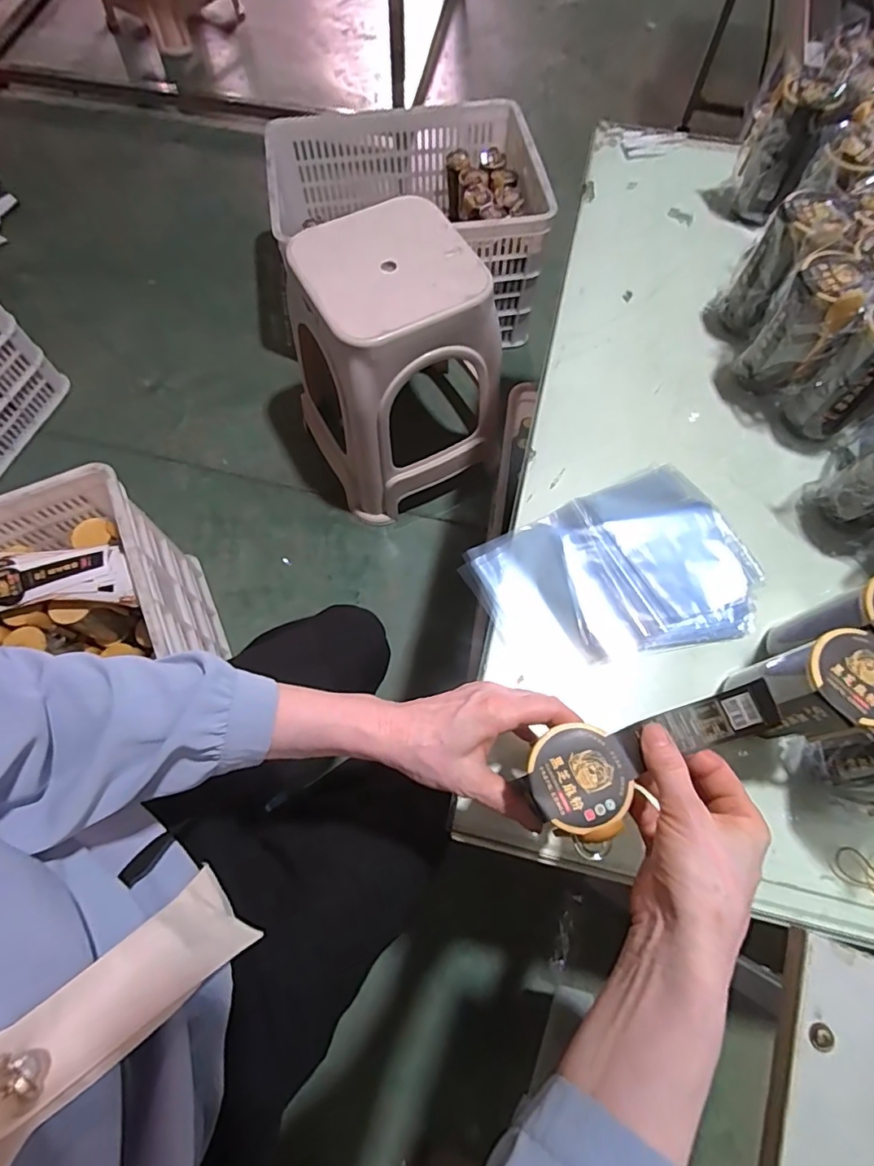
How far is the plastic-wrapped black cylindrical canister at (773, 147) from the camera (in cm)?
66.0
